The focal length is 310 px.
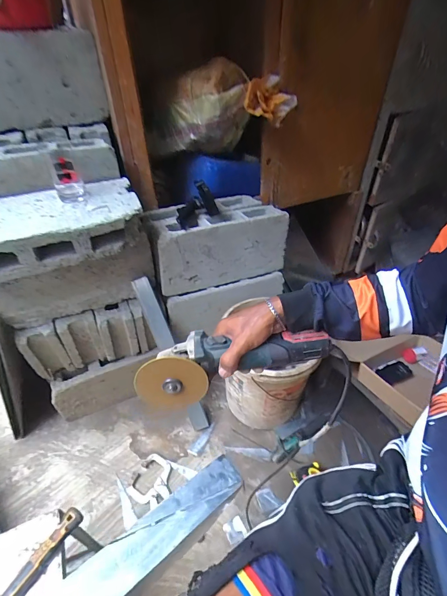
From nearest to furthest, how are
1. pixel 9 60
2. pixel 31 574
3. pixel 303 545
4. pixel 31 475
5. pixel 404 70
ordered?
pixel 303 545 → pixel 31 574 → pixel 9 60 → pixel 31 475 → pixel 404 70

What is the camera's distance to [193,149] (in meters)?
0.960

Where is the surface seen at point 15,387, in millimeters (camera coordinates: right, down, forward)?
(-570, 245, 839)

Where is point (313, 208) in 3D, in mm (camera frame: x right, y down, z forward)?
(381, -381, 1297)

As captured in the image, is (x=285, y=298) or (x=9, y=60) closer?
(x=285, y=298)

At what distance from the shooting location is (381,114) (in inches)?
45.62

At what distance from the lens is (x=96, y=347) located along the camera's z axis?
0.940m

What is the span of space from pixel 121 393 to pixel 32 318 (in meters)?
0.389

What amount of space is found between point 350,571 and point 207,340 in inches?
12.52

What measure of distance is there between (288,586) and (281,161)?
1089mm

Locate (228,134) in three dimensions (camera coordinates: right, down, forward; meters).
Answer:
(0.016, -0.493, 0.924)

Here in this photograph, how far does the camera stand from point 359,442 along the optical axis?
989 millimetres

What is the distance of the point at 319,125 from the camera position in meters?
1.066

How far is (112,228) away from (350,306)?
20.10 inches

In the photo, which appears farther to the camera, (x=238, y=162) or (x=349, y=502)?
(x=238, y=162)

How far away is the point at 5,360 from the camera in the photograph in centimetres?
78.8

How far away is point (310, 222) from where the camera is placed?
4.429 ft

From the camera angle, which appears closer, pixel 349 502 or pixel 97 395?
pixel 349 502

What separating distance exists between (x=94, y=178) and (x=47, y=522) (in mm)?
761

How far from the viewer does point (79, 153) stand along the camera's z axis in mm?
726

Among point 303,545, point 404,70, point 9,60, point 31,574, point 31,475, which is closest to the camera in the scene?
point 303,545

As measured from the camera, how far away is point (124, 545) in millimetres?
359

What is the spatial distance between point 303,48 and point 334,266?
93.7 centimetres
